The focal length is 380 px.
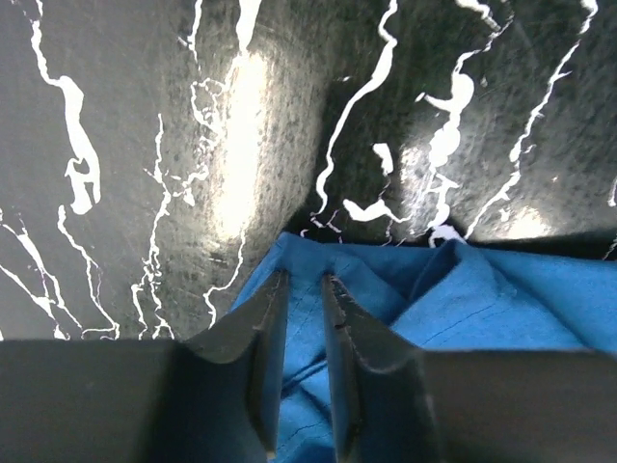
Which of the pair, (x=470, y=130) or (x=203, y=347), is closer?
(x=203, y=347)

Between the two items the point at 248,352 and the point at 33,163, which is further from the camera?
the point at 33,163

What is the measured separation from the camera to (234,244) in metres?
0.150

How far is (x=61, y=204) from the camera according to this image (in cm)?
15.0

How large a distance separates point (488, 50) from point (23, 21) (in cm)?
14.3

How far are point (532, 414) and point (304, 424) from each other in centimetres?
16.0

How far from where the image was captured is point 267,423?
0.087 meters

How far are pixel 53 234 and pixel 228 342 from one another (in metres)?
0.123

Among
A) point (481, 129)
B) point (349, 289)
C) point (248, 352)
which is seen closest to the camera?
point (248, 352)

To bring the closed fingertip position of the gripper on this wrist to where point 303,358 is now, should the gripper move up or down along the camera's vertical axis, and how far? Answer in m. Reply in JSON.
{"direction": "down", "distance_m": 0.033}

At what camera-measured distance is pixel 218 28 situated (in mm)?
113

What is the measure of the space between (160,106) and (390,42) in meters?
0.077

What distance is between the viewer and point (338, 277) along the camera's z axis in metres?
0.141

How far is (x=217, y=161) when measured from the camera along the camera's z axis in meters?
0.134

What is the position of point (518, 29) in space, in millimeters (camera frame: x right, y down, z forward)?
(59, -58, 105)

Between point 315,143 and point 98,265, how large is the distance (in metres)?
0.110

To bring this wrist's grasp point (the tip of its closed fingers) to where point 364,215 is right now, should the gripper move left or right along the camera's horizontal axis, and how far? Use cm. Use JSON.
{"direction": "right", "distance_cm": 2.2}

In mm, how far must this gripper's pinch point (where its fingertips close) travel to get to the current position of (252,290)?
22

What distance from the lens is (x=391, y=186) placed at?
0.132 meters

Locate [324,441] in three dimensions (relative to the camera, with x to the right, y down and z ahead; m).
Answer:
(0.007, 0.097, 0.175)

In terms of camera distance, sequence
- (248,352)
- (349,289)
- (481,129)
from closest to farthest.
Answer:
(248,352)
(481,129)
(349,289)

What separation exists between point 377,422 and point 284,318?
8.2 cm

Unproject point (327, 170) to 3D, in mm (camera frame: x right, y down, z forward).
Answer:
(6, -23, 131)

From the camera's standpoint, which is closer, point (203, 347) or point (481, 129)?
point (203, 347)

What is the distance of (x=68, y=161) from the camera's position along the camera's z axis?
0.140 meters

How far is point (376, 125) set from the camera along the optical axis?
122 millimetres

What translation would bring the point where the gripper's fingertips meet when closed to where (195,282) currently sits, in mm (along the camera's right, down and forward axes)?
(-48, 1, 13)
